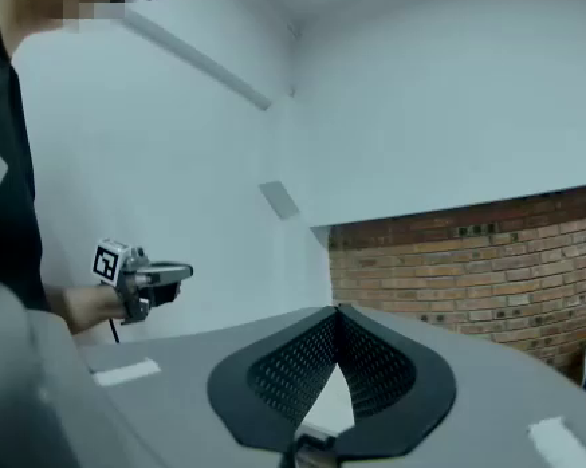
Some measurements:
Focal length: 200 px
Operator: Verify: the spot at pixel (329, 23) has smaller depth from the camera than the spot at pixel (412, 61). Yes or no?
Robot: no
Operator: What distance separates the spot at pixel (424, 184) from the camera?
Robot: From the lens, the spot at pixel (424, 184) is about 28.2 inches away.
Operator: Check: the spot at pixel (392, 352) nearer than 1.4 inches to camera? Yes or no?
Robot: no
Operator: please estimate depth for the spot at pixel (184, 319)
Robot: The spot at pixel (184, 319) lies at roughly 29.5 inches from the camera.
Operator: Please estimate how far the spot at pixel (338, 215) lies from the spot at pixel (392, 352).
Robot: The distance from the spot at pixel (338, 215) to the spot at pixel (392, 352) is 36.9 inches.
